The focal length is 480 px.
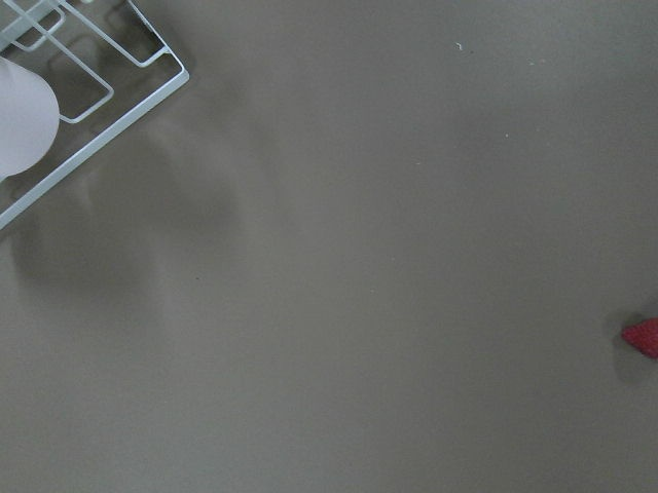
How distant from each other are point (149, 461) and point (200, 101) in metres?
0.284

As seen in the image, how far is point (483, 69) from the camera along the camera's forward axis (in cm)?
38.7

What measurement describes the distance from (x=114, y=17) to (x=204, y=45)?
0.259 feet

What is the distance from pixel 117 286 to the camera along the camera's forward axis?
0.375 m

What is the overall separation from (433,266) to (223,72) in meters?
0.231

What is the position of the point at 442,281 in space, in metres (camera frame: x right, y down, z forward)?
(0.088, 0.025, 0.371)

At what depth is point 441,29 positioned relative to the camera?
1.282 ft

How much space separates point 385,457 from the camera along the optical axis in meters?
0.359

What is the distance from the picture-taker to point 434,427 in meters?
0.360

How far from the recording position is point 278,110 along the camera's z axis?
38.6 cm

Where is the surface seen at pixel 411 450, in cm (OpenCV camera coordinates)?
(6.2, 15.1, 35.9)

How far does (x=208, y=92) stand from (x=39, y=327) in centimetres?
22.8

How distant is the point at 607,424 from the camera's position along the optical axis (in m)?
0.358

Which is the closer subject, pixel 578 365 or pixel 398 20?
pixel 578 365

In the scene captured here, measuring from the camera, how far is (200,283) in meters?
0.374

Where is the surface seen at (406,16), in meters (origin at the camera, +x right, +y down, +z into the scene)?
(0.063, -0.191, 0.392)

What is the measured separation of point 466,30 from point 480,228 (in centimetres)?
16.4

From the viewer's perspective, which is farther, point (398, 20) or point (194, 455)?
point (398, 20)

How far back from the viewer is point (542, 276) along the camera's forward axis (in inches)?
14.55

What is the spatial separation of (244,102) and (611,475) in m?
0.402
